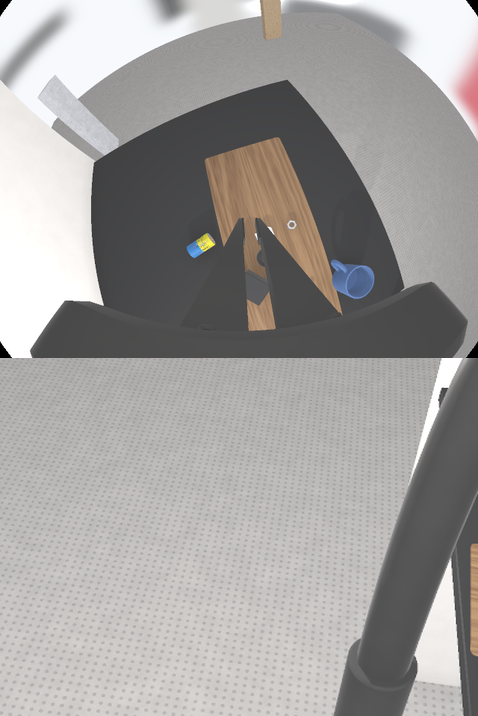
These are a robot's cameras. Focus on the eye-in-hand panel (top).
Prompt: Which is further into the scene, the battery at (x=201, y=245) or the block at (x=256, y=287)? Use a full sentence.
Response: Of the two, the battery at (x=201, y=245) and the block at (x=256, y=287), the farther is the battery.

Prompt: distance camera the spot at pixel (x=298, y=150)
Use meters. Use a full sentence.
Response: Seen from the camera, the spot at pixel (x=298, y=150) lies at a depth of 0.469 meters.

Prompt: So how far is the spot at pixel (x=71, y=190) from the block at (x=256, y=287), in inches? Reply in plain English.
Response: Straight-line distance, the spot at pixel (x=71, y=190) to the block at (x=256, y=287): 25.3 inches.

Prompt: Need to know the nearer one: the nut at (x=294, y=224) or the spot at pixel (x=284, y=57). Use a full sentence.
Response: Between the nut at (x=294, y=224) and the spot at pixel (x=284, y=57), the lens is nearest to the nut at (x=294, y=224).

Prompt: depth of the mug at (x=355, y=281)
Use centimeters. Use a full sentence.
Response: The mug at (x=355, y=281) has a depth from the camera of 31.0 centimeters.

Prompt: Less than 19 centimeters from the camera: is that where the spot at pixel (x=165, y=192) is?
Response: No

